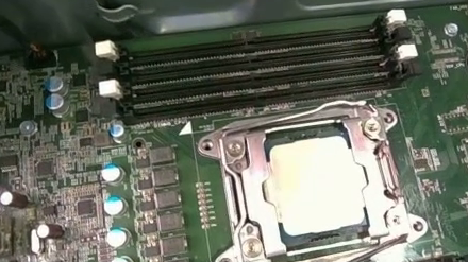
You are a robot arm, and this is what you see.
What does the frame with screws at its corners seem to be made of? Shiny metal
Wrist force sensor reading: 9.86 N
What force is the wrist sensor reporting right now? The wrist sensor is reporting a force of 9.86 N.
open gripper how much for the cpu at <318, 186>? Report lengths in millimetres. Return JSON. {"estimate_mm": 49}
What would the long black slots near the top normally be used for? Holding memory (RAM) modules
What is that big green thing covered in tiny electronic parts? It is a computer motherboard.
